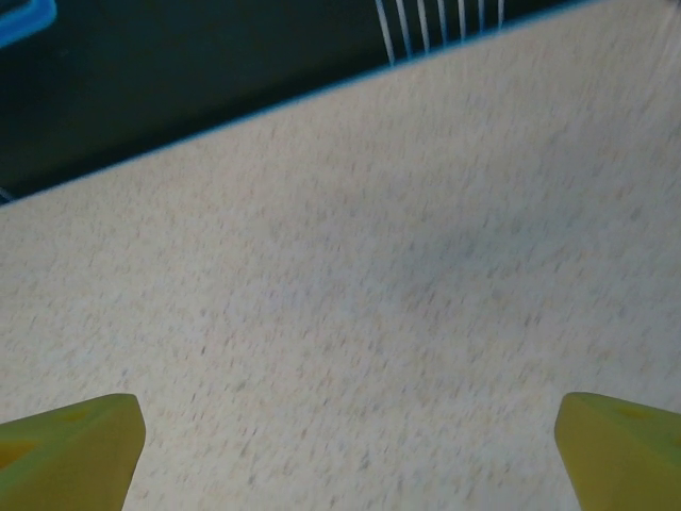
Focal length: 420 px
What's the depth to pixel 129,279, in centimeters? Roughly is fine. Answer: 38
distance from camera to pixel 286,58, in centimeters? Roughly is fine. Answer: 42
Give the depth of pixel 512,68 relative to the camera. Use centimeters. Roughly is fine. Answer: 36
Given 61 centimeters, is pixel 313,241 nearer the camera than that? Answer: yes
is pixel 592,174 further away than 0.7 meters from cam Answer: no
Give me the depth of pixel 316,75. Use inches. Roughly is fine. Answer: 17
